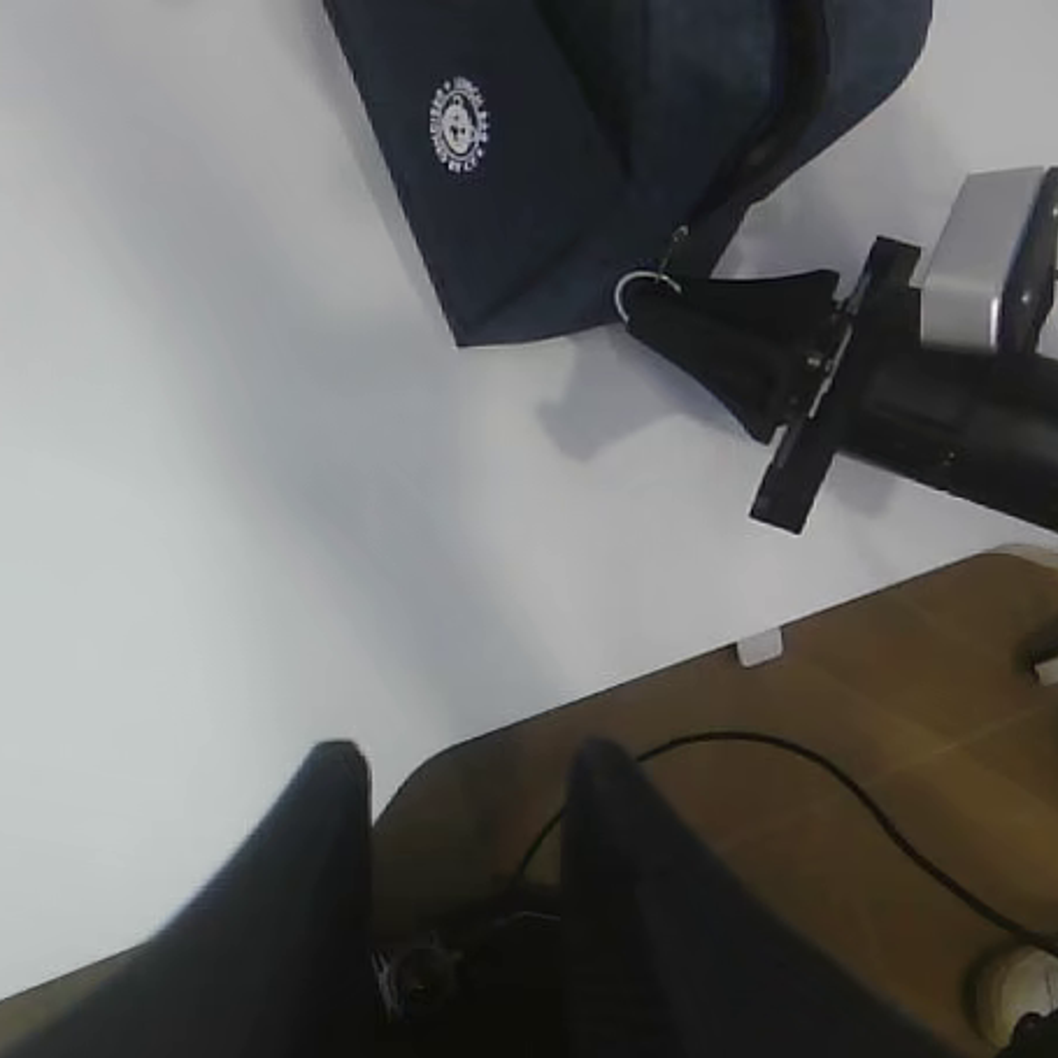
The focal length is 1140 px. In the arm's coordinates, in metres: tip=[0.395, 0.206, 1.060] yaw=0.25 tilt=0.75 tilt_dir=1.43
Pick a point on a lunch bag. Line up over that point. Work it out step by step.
Lunch bag: at (591, 143)
Going straight down, the gripper lands at: (150, 868)
Gap right in the picture ≈ 0.115 m
Gap up in the picture ≈ 0.240 m
Picture right, in the arm's axes = (cos(yaw), sin(yaw)) = (cos(0.25), sin(0.25)) = (0.969, 0.247)
Picture up, in the arm's axes = (-sin(yaw), cos(yaw)) = (-0.247, 0.969)
Move = gap right × picture right + gap up × picture up = 0.115 × (0.969, 0.247) + 0.240 × (-0.247, 0.969) = (0.052, 0.261) m
Target = tip + move = (0.395, 0.206) + (0.052, 0.261) = (0.447, 0.467) m
Distance to move = √(0.052² + 0.261²) = 0.266 m
Lined up before the move (within 0.02 m)? 0.266 ≥ 0.02, so no
